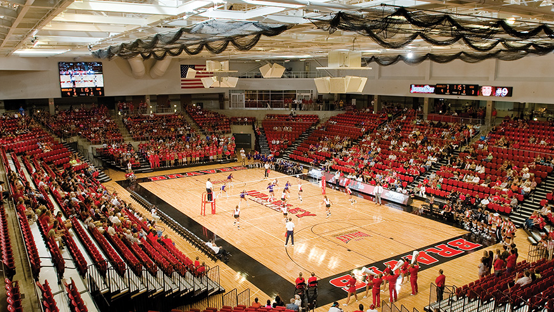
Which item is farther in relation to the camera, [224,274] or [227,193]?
[227,193]

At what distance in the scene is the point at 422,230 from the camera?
739 inches

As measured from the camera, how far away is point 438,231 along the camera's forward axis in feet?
61.0

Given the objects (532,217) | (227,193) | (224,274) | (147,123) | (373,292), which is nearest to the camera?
(373,292)

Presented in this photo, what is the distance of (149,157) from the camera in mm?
31491

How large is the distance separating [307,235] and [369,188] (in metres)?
7.61

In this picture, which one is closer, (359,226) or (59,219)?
(59,219)

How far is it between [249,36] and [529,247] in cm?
1281

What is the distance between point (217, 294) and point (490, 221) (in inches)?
451

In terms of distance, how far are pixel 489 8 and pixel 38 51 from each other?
76.1ft

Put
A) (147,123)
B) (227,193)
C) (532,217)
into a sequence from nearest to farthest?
(532,217)
(227,193)
(147,123)

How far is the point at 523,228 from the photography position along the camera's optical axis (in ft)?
61.0

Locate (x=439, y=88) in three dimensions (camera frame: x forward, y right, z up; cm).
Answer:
(3026, 1059, 436)

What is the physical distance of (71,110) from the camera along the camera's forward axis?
38.5 m

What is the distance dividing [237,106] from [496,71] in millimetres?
22833

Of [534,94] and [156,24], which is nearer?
[156,24]

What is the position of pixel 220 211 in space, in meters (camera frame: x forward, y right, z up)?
(21.67, -2.67, -2.63)

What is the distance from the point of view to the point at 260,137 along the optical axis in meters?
38.8

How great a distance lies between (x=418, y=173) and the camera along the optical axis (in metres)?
25.2

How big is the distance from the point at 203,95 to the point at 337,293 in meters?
34.1

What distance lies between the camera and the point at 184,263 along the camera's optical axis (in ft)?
44.1

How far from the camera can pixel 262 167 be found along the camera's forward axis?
108ft

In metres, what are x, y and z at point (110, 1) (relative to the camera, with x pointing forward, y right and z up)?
(11.52, -4.03, 3.71)
